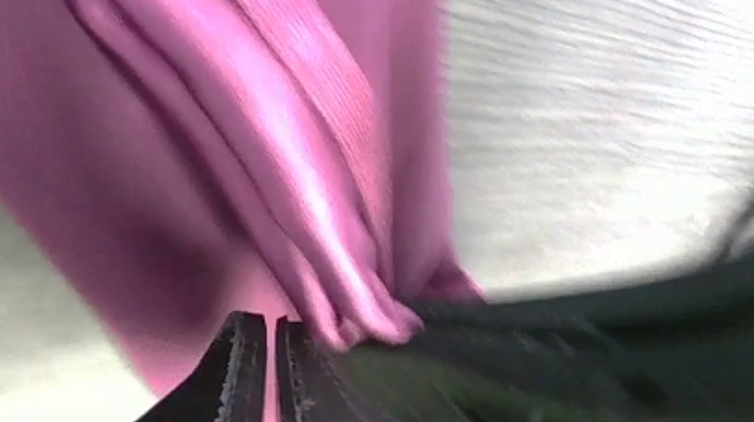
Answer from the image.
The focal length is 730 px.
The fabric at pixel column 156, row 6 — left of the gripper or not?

yes

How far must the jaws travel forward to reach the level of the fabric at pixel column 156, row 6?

I'd say 1.9 cm.

